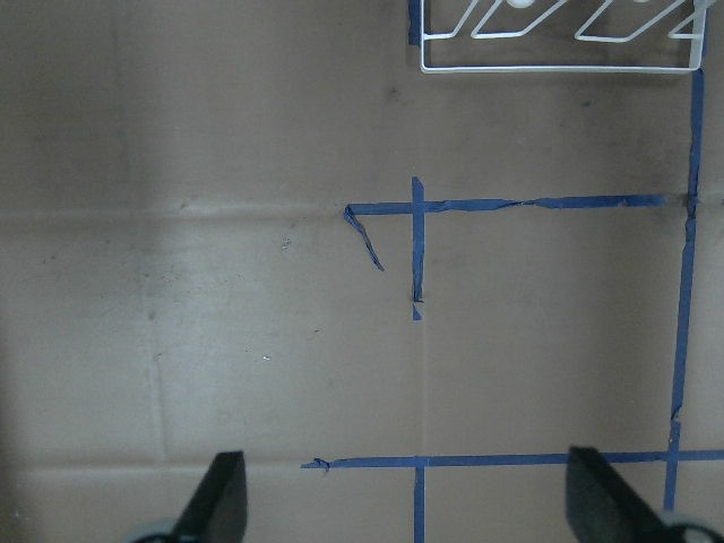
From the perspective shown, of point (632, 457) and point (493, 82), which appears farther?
point (632, 457)

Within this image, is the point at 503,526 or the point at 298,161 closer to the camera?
the point at 298,161

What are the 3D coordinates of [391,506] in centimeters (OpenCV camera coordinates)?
(2.7, 22.7, 50.9)

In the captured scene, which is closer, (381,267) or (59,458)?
(381,267)

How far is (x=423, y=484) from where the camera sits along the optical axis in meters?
0.504

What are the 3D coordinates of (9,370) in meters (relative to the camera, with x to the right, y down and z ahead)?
(-0.334, 0.093, 0.492)

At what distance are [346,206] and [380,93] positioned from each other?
100 mm

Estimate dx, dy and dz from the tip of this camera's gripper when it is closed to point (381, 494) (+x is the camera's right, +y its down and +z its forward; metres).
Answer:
(0.005, 0.158, 0.347)

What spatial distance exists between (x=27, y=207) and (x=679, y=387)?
0.614 meters

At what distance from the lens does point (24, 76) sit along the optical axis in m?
0.448

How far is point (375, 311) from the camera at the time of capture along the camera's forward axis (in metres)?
0.478

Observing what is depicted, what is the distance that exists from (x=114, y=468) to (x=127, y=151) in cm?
30.2

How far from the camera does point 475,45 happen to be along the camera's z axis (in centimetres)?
43.9

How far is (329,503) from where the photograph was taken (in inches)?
20.06

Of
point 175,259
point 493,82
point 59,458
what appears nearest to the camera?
point 493,82

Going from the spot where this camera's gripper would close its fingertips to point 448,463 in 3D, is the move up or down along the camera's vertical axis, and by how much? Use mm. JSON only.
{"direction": "down", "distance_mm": 125}

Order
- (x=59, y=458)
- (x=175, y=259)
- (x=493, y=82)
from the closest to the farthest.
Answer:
1. (x=493, y=82)
2. (x=175, y=259)
3. (x=59, y=458)

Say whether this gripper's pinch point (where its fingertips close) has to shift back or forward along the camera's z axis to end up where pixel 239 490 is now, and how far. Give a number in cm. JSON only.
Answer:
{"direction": "back", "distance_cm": 2.1}

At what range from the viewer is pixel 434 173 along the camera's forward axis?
0.457 m

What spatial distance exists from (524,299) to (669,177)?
0.530ft

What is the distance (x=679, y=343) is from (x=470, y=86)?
29.9 cm

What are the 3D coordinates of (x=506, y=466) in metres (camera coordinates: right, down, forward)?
(0.135, 0.186, 0.500)

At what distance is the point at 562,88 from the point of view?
444 millimetres

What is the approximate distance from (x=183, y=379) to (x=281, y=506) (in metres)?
0.156

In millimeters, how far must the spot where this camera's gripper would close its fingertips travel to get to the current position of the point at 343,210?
325

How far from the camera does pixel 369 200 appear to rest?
18.18 inches

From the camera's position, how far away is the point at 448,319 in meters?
0.478
